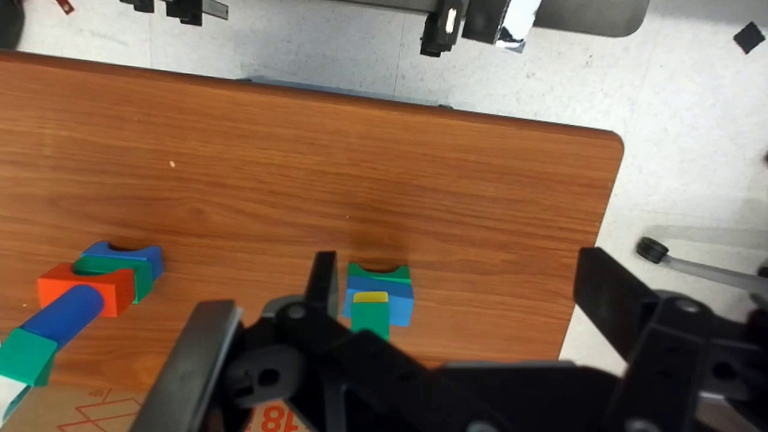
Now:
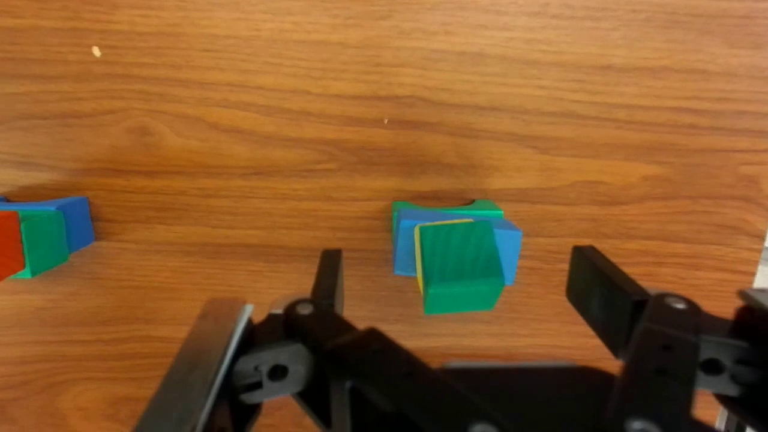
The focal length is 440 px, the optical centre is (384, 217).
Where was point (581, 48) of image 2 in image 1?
[467, 185]
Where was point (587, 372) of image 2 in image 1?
on the gripper
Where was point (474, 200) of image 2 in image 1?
[398, 266]
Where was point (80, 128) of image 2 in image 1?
[158, 206]
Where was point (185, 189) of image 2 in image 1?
[221, 246]
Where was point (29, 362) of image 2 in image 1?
[115, 339]
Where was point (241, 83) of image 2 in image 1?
[260, 188]
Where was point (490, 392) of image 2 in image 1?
on the gripper
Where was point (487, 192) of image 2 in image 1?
[407, 261]
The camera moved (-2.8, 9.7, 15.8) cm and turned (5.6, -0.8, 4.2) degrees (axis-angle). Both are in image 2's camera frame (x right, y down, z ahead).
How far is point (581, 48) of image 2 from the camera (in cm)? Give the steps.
Same point in image 1: (467, 185)
Lens distortion: small
Without the rotation = (467, 185) rotated by (-5.6, 0.8, -4.2) degrees = (472, 222)
Disparity in y = 222 − 48 = 174 px
Pixels from centre = 222 − 217 = 5 px
Depth = (focal length × move down − pixels from centre × move ahead) / disparity = (440 × 9.7 − 5 × 15.8) / 174 = (4268 − 79) / 174 = 4189 / 174 = 24.1 cm
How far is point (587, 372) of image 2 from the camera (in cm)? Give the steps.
Same point in image 1: it moves with the camera, so can't triangulate
Depth ≈ 9.5 cm
